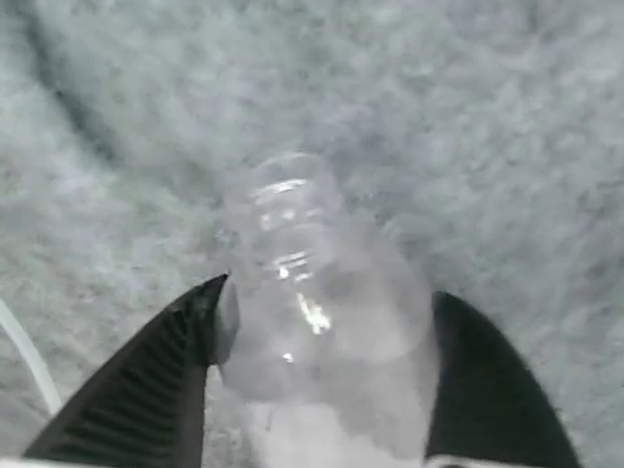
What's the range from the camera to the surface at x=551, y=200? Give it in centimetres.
approx. 11.9 cm

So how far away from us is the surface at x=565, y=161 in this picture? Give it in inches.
approx. 4.5 in

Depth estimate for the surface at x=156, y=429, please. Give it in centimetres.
approx. 9.0 cm

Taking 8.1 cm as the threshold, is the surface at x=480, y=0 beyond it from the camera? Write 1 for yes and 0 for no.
1

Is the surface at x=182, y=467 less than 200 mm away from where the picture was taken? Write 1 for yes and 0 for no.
1

